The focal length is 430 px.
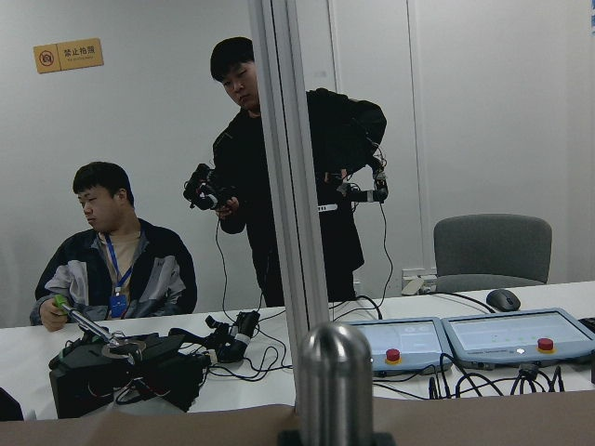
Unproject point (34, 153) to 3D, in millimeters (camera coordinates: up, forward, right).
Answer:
(414, 2614, -1607)

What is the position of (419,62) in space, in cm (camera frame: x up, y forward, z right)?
(89.8, 242.6, 68.4)

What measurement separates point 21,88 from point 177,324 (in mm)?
2066

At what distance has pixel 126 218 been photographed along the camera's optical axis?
5.587 ft

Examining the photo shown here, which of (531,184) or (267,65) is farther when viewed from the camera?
(531,184)

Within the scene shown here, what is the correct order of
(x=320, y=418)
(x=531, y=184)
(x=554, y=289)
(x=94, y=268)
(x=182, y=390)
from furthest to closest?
(x=531, y=184) → (x=94, y=268) → (x=554, y=289) → (x=182, y=390) → (x=320, y=418)

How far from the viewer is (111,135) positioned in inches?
102.04

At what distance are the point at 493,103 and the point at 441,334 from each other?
74.27 inches

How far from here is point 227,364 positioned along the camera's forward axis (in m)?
1.06

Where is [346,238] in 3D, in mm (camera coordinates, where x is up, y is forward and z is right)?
(-59, 1530, 170)

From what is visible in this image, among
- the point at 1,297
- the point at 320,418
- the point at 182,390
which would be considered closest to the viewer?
the point at 320,418

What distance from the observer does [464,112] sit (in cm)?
246.9

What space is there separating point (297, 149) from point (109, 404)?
741 mm

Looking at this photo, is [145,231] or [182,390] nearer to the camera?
[182,390]

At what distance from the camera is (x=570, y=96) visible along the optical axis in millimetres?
2398

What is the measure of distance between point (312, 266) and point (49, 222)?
8.582 ft

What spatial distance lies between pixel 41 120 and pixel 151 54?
78.1 centimetres

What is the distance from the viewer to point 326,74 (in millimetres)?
2458

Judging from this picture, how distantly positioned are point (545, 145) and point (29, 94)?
3046 millimetres

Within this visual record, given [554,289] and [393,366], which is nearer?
[393,366]

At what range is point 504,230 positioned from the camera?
174.8 centimetres

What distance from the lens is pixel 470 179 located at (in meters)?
2.54

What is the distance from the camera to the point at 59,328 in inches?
55.28
